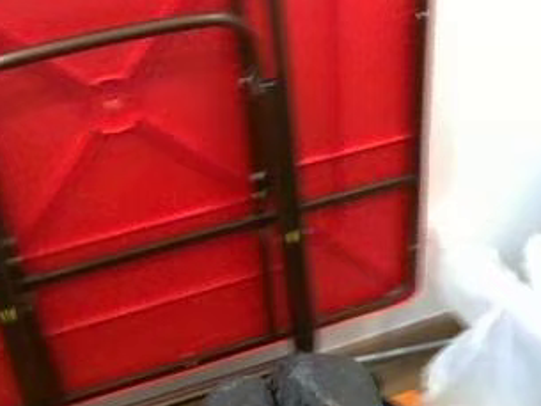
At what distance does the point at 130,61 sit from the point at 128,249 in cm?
25.7

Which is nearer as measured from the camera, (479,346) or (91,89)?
(91,89)

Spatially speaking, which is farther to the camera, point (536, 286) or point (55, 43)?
point (536, 286)

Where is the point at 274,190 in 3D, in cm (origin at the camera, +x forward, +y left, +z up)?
(98.5, -0.8, 1.6)

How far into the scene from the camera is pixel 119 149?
92.2cm

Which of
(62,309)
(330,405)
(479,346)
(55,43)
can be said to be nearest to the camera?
(330,405)

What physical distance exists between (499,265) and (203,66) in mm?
588

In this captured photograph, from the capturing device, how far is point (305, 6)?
0.948 m

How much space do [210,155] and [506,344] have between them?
55.9 cm

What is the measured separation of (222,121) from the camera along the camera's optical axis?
37.76 inches

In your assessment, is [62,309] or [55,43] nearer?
[55,43]

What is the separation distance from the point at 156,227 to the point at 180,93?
0.620ft

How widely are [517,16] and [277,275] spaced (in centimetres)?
54.0

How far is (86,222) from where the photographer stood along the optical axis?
0.944 m

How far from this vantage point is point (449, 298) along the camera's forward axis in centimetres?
121.9

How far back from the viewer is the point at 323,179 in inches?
41.82

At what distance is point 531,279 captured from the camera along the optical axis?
3.758 ft

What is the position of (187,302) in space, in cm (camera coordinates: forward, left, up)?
(105.5, 12.1, -14.8)

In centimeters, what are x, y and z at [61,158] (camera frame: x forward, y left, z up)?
(89.7, 26.0, 5.5)

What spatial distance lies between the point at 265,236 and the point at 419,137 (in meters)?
0.277

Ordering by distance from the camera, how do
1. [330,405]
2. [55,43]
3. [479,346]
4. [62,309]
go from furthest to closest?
[479,346]
[62,309]
[55,43]
[330,405]

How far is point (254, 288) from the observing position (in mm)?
1088

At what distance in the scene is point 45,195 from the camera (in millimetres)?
908
